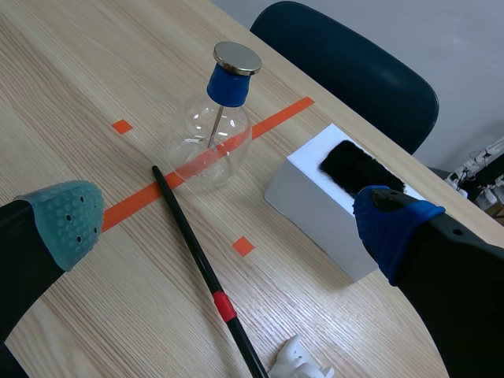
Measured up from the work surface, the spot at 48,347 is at 0.0 inches.
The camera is 12.1 inches above the work surface.
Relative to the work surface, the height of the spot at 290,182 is 2.1 inches.
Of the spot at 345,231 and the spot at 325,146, the spot at 325,146 is higher.
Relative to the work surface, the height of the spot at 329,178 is 3.1 inches.
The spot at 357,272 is 0.7 inches above the work surface.
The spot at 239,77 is 5.7 inches above the work surface.
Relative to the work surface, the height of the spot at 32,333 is 0.0 inches.
